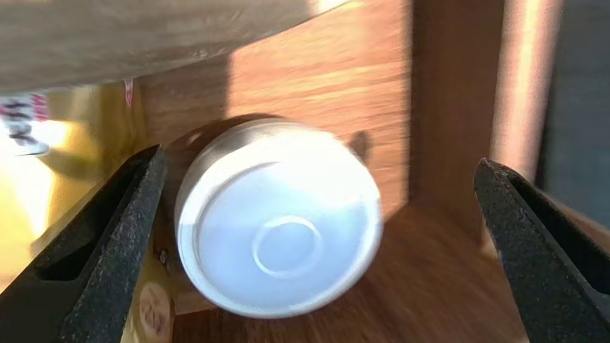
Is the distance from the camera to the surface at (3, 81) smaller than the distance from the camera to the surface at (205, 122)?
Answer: Yep.
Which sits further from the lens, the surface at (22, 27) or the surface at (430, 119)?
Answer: The surface at (430, 119).
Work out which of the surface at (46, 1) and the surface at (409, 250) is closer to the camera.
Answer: The surface at (46, 1).
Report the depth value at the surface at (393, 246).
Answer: 22.6 centimetres.
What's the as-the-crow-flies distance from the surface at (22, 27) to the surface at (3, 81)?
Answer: 1.4 centimetres.
